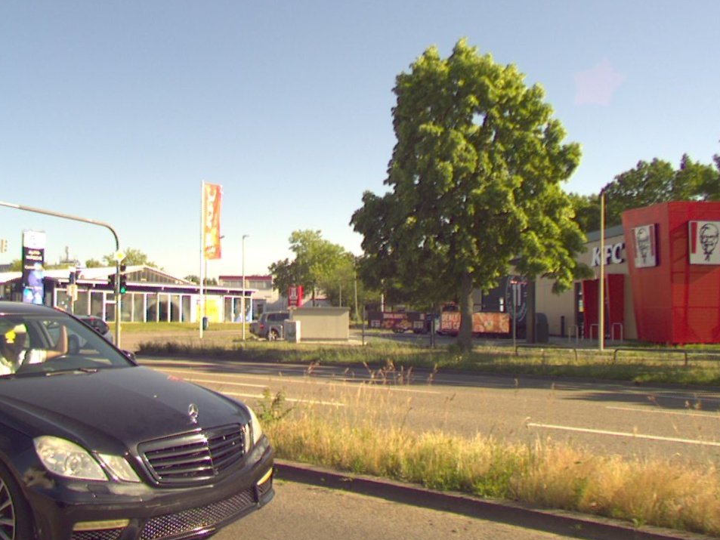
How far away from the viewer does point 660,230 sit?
3510 cm

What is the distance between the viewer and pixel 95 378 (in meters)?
5.42

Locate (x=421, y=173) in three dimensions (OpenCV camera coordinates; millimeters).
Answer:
(2030, -3233, 26951)

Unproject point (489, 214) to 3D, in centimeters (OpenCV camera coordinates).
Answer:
(437, -187, 2758)

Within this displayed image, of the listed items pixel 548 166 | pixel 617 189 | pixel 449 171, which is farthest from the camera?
pixel 617 189

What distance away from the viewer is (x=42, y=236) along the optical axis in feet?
201

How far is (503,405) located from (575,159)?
15838mm

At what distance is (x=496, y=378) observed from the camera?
21.4 metres

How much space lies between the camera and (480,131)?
2859cm

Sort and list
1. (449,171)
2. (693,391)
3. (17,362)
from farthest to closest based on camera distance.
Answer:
(449,171)
(693,391)
(17,362)

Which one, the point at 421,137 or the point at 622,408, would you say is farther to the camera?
the point at 421,137

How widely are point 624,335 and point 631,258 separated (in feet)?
11.7

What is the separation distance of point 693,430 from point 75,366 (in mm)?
8307

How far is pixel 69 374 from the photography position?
17.4 ft

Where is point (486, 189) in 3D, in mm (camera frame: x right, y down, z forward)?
(4027, -2563, 26121)

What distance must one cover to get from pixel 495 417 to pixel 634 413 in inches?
110

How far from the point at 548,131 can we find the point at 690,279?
11.3 m

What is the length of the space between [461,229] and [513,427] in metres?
17.0

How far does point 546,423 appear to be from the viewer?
1062 cm

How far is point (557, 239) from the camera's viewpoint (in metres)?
26.7

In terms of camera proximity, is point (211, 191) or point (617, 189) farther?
point (617, 189)

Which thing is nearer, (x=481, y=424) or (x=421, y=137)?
(x=481, y=424)

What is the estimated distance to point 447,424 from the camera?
393 inches
